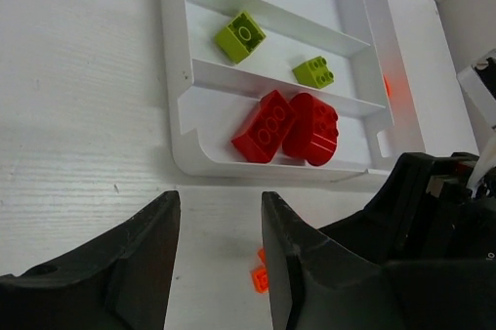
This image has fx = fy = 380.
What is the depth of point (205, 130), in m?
0.306
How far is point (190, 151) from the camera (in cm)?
26.3
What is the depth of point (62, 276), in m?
0.068
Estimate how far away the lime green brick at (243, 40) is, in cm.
34.7
